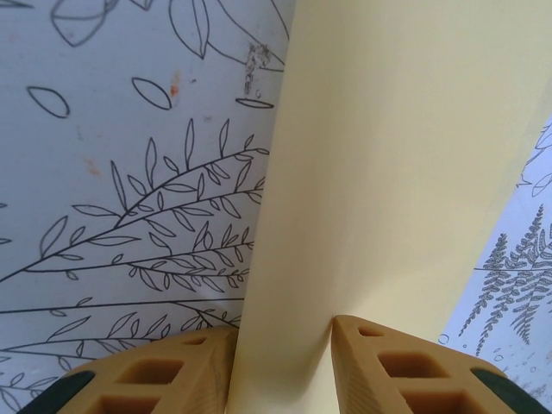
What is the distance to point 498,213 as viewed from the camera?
0.116m

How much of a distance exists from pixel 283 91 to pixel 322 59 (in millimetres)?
10

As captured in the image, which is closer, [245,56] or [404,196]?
[245,56]

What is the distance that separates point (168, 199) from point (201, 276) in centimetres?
2.1

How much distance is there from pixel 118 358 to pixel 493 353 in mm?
175

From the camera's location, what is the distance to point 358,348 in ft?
0.234

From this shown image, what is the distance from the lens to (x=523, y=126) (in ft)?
0.331

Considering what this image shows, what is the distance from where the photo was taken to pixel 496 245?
124 mm

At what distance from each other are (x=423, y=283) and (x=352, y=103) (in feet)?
0.236

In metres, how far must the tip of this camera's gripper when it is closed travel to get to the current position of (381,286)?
0.035

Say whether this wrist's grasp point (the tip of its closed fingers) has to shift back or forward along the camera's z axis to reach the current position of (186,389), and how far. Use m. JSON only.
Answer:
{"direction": "back", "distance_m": 0.035}

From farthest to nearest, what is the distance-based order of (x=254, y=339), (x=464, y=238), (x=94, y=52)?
(x=464, y=238), (x=254, y=339), (x=94, y=52)

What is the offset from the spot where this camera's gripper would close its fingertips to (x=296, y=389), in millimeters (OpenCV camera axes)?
(5, 19, 6)

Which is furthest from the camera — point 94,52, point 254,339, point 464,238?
point 464,238

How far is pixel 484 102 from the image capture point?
0.295 ft

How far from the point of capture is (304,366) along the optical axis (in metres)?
0.096

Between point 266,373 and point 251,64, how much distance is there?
0.259 feet

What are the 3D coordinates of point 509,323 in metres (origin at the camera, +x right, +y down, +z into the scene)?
(0.111, 0.055, 0.158)

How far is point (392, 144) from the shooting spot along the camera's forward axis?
8.2cm

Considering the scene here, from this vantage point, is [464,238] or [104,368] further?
[464,238]

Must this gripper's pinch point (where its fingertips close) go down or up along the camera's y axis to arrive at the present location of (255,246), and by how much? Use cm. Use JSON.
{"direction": "up", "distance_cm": 2.6}

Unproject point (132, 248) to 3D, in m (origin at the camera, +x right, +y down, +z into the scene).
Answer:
(-0.029, 0.009, 0.069)

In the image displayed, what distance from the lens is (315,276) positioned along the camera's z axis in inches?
3.39

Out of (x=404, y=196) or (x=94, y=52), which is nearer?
(x=94, y=52)

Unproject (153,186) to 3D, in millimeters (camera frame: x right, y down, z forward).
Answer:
(-23, -4, 66)

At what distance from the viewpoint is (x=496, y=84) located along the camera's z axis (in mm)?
89
